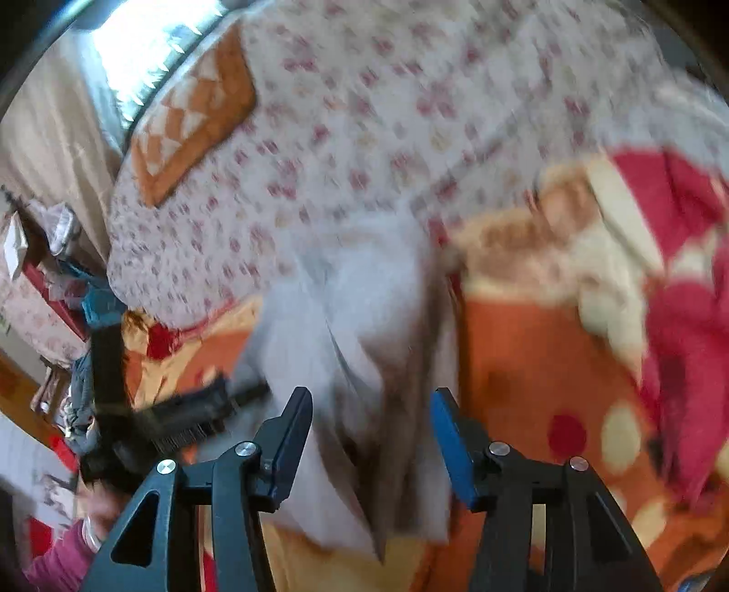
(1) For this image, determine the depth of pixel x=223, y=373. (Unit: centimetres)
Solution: 39.3
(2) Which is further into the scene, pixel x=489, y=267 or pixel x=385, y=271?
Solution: pixel x=489, y=267
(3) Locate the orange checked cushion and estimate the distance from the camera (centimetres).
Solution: x=196, y=119, 33.9 cm
